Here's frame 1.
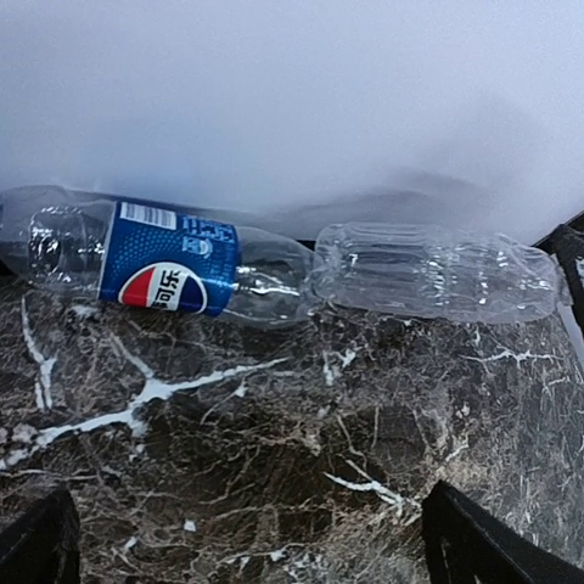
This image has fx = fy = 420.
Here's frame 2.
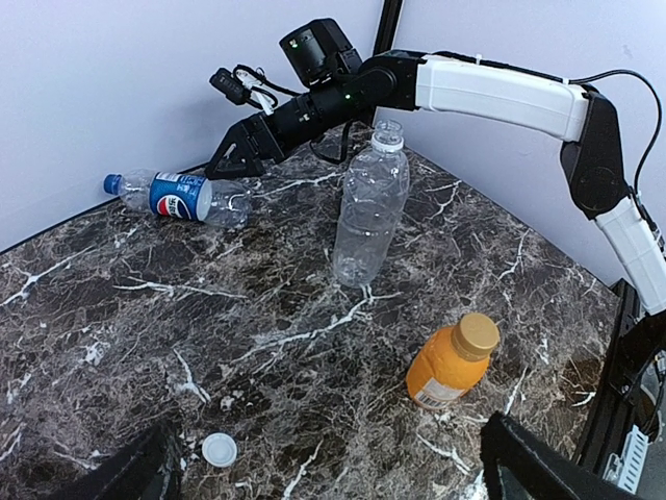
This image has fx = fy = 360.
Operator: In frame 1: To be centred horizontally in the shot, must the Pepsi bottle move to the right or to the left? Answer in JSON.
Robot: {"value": "right"}
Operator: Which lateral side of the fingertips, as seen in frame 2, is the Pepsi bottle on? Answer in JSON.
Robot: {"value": "left"}
